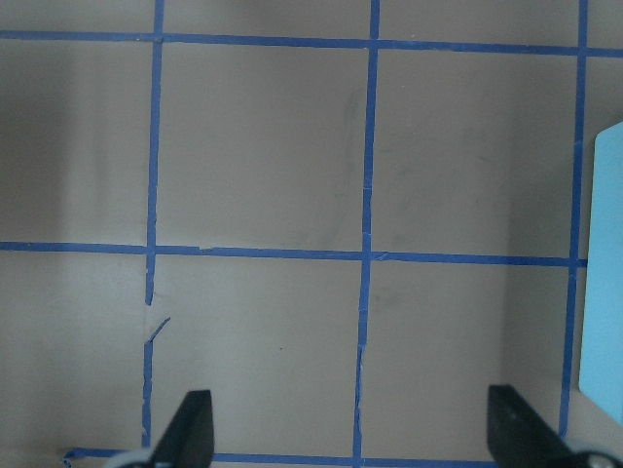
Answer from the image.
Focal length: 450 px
Measured in 3D, the distance from the surface at x=56, y=451 to the surface at x=81, y=333 is 6 inches.
The 3D distance between the surface at x=175, y=64 and the surface at x=592, y=288 comes to 21 inches.
The distance between the camera and the surface at x=175, y=64 comes out to 20 inches.
From the viewpoint of this photo, the surface at x=576, y=62 is 20 inches away.
